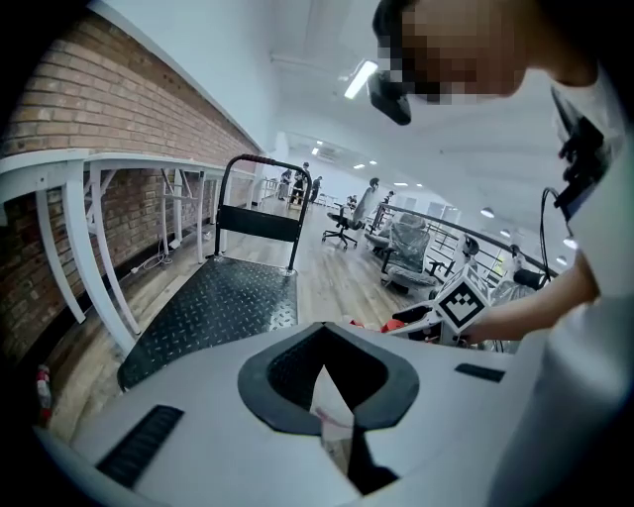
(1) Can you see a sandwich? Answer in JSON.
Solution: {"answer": false}
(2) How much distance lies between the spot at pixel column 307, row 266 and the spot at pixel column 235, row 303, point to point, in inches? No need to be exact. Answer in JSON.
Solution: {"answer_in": 36}
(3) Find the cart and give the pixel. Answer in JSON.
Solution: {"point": [218, 302]}
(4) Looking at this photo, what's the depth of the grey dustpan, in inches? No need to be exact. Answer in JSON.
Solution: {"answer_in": null}
